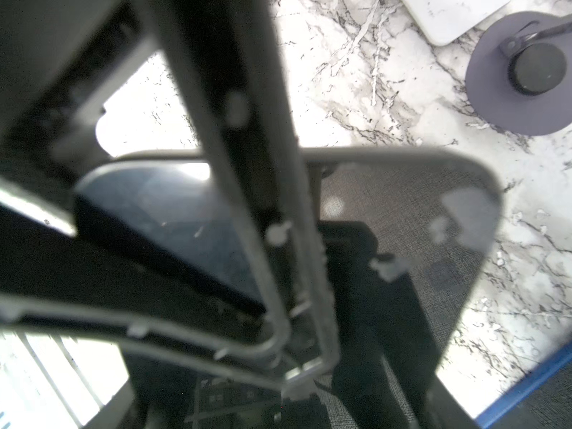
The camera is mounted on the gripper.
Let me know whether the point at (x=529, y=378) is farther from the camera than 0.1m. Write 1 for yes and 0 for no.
1
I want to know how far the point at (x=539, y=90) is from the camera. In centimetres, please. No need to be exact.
18cm
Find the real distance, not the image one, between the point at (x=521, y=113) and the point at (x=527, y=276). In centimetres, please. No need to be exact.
11cm
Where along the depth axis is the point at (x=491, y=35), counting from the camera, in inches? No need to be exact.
7in
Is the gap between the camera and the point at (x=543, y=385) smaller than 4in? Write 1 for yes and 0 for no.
0
